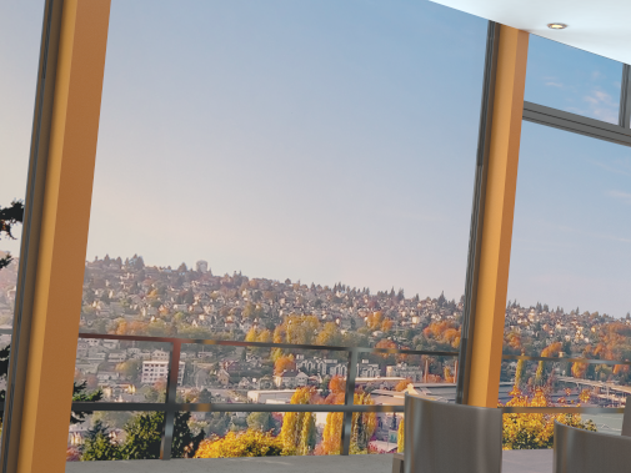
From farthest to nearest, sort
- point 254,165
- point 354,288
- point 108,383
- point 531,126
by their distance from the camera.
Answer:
point 531,126 > point 354,288 > point 254,165 > point 108,383

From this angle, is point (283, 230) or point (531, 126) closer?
point (283, 230)

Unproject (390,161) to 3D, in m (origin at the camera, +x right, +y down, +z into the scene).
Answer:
(0.47, -0.47, 6.93)

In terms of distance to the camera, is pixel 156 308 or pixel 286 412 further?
pixel 286 412

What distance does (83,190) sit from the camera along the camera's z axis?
5.46m

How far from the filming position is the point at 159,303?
19.5ft

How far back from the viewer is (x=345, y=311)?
6728 millimetres

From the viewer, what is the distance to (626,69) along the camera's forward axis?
27.3ft

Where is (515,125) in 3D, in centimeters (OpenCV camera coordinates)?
(132, -73, 733)

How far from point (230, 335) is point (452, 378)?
1.79m

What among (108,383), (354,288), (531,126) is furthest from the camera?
(531,126)

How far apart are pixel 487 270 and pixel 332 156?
4.65ft

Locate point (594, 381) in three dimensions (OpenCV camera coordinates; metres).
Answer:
(2.07, 1.08, 8.17)

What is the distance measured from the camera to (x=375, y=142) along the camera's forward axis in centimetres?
685

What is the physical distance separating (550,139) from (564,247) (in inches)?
31.0

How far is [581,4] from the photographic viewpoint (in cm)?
661

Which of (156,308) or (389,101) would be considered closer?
(156,308)

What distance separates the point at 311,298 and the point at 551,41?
107 inches

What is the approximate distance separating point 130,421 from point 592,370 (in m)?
3.81

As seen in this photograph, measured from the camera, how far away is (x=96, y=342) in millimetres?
5727

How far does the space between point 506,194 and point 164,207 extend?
2.46 m

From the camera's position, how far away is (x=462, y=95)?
7299 mm

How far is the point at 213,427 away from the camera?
616cm
